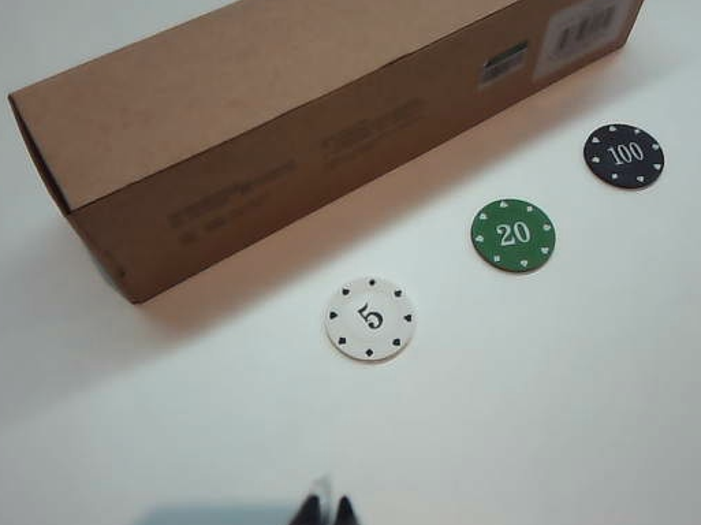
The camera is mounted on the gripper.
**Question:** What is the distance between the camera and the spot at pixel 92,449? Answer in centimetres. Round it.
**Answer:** 24 centimetres.

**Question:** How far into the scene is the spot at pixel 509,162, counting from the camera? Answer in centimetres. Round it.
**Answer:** 30 centimetres.

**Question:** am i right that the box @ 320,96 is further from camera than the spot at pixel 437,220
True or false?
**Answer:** False.

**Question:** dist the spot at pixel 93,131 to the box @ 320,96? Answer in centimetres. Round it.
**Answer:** 8 centimetres.

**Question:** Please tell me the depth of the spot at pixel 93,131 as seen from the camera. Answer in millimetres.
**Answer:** 230 millimetres.

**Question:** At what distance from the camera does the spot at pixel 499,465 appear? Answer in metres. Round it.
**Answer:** 0.23 metres.

